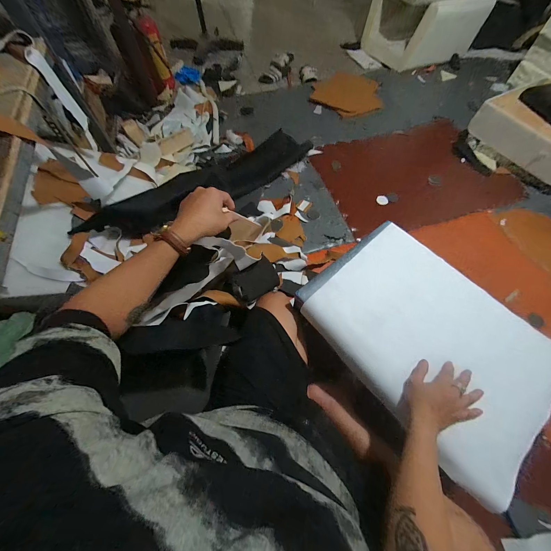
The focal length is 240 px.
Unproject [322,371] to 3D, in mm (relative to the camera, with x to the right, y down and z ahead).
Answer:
(153, 309, 780)

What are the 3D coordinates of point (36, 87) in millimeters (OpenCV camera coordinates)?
(-581, -458, 590)

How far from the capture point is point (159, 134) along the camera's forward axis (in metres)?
1.276

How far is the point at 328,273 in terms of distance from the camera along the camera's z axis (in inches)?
26.88

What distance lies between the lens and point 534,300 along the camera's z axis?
104.2 centimetres

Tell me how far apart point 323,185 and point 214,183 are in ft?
1.792

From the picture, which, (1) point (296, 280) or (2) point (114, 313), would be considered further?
(1) point (296, 280)

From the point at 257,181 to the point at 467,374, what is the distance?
1051 millimetres

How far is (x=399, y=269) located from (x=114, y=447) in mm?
709

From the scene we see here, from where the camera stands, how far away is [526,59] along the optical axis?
1499mm

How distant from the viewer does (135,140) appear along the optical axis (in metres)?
1.407

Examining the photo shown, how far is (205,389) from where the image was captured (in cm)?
63.5

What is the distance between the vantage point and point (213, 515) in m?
0.205

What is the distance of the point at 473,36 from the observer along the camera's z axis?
1.617 meters

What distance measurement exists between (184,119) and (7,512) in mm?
1577

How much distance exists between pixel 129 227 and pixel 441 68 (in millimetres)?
2323

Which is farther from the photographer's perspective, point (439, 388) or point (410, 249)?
point (410, 249)

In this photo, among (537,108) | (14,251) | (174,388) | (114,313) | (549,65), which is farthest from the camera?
(549,65)

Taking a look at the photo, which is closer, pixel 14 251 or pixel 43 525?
pixel 43 525

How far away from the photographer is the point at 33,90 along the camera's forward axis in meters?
0.585

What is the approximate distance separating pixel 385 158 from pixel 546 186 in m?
0.728

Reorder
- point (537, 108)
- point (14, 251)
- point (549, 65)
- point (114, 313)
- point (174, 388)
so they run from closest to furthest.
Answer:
point (114, 313)
point (174, 388)
point (14, 251)
point (537, 108)
point (549, 65)

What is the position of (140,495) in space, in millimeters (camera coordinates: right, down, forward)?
(-100, 162, 179)
